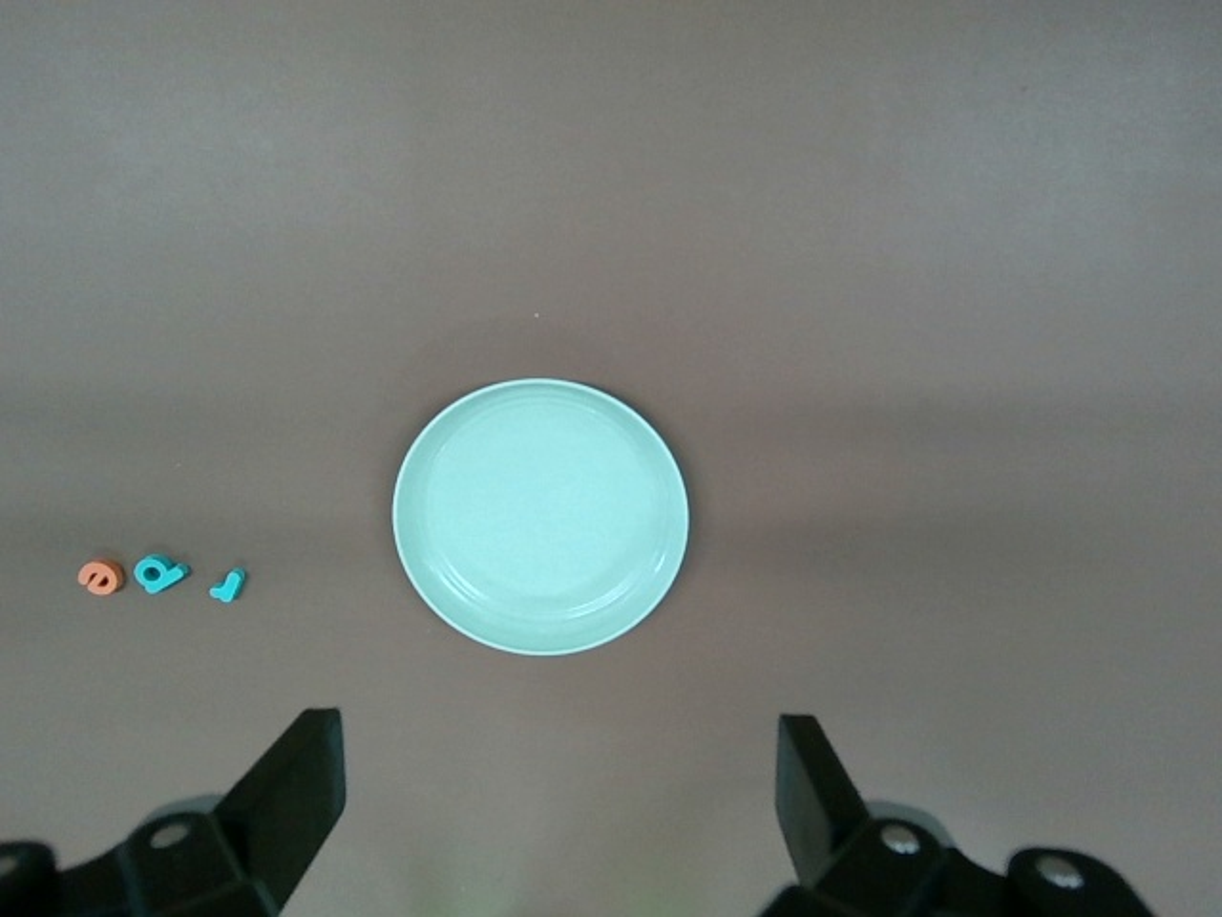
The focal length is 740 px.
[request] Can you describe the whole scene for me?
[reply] A round, pale turquoise plate sits empty on a plain grey-brown surface. To its left are three small pieces shaped like letters, one orange and two blue. Two black gripper fingers reach in from the bottom corners.
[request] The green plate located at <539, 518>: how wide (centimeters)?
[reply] 19.9 cm wide.
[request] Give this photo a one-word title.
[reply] Tabletop
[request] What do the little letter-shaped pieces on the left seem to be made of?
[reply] They look like they are made of plastic or foam.
